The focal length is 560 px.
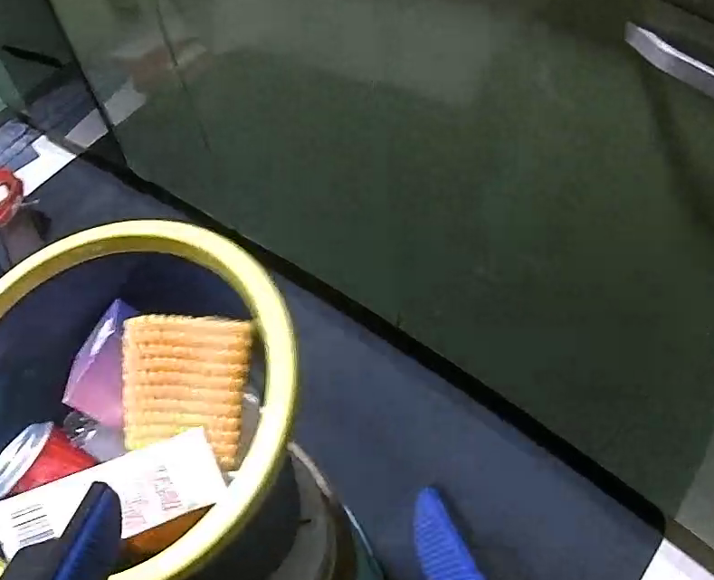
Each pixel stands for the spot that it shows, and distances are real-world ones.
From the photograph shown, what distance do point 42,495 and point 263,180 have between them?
74.2 centimetres

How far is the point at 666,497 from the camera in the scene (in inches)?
27.46

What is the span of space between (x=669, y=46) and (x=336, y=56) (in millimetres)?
362

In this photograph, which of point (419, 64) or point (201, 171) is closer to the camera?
point (419, 64)

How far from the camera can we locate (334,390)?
987mm

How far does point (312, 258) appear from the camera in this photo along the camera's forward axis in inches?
38.93

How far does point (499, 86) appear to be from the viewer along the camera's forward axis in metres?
0.474

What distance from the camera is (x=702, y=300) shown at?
1.519 feet

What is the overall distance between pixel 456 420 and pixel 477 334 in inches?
8.48

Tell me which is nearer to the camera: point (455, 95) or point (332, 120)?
point (455, 95)

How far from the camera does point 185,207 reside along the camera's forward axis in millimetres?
1303

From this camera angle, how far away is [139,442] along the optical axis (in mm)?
274

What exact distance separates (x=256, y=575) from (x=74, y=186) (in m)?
1.359

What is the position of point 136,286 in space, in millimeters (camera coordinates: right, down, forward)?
(-143, -4, 343)

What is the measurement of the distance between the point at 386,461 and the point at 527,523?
0.260m

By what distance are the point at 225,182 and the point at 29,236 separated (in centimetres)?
63.9

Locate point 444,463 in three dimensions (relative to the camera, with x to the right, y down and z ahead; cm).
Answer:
(15.2, 28.4, 88.9)

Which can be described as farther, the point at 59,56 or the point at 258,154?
the point at 59,56

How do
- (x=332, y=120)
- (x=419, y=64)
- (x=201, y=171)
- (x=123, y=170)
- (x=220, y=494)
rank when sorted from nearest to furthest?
(x=220, y=494), (x=419, y=64), (x=332, y=120), (x=201, y=171), (x=123, y=170)

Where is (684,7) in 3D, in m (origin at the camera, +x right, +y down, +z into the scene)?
(0.236, -0.201, 0.303)

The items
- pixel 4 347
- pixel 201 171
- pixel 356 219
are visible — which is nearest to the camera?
pixel 4 347

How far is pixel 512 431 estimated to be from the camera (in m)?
0.919

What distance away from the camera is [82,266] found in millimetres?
328
